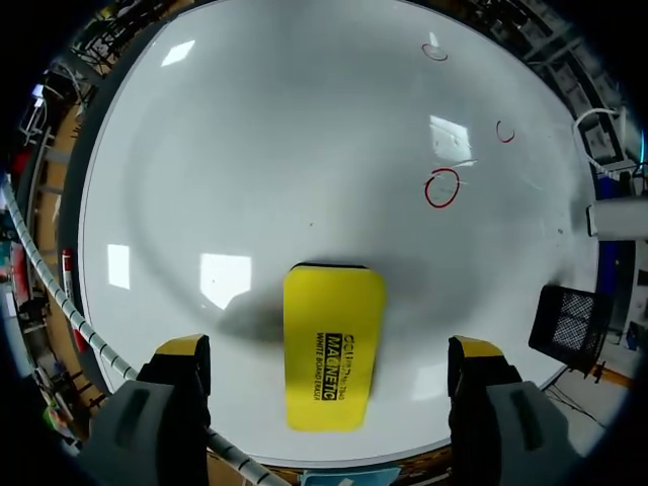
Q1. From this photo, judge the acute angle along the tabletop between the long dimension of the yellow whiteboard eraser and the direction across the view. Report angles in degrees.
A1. 87°

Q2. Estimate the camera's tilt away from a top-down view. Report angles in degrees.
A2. 2°

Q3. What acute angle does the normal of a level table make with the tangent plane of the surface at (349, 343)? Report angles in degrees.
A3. 89°

